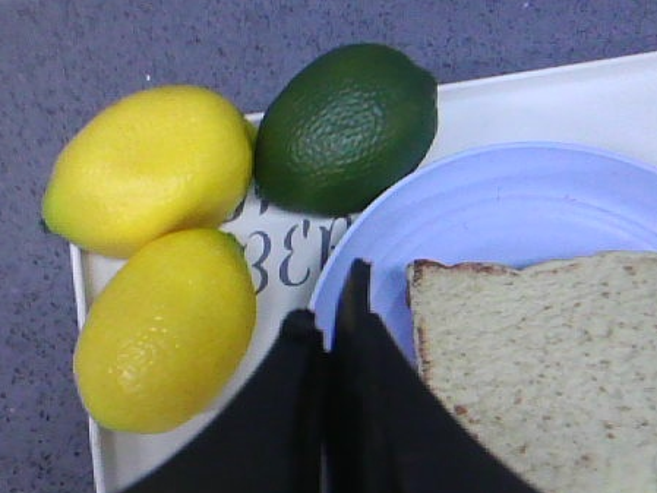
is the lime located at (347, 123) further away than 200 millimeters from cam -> yes
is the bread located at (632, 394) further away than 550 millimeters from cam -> no
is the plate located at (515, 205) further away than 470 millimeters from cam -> no
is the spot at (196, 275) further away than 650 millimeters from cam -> no
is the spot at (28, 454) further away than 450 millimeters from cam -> no
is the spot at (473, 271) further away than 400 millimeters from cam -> no
